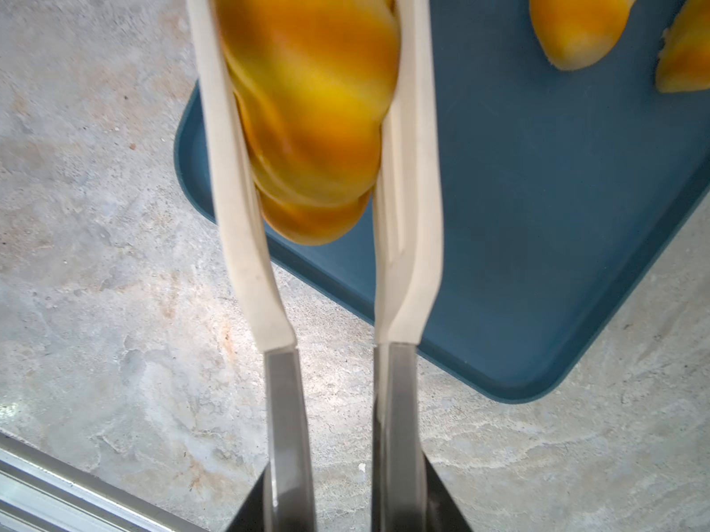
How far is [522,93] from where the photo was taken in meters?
0.179

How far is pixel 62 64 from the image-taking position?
0.565ft

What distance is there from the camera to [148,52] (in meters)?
0.174

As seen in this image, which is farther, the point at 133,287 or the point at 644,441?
the point at 644,441

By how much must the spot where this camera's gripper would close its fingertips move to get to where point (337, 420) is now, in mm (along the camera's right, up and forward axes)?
(-7, -45, 112)

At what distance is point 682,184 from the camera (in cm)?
18.9

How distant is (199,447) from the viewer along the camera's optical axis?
0.661 ft

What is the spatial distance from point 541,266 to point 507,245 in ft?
0.084

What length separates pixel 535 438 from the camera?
21.1 cm

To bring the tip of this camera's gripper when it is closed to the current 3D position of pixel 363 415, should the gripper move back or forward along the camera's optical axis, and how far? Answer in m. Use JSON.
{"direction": "forward", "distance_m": 0.113}

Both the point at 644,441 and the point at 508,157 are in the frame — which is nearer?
the point at 508,157

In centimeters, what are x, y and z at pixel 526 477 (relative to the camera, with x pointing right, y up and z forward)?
(12.4, -14.4, 21.4)

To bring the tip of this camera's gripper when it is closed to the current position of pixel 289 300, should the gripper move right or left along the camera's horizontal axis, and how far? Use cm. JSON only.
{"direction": "left", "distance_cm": 3.8}

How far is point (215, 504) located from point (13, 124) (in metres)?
0.267

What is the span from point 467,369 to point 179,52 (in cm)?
25.1

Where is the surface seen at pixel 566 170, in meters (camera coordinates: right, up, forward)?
(0.124, 0.051, 0.185)

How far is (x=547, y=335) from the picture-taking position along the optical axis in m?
0.198

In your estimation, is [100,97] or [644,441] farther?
[644,441]

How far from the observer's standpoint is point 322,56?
0.069 m

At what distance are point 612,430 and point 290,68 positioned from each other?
0.937 feet

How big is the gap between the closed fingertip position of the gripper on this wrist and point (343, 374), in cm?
11.0

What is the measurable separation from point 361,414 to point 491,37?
0.226 meters

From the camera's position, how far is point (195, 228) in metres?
0.185

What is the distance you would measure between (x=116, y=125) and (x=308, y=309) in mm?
154

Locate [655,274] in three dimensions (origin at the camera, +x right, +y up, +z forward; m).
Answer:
(0.192, -0.006, 0.201)
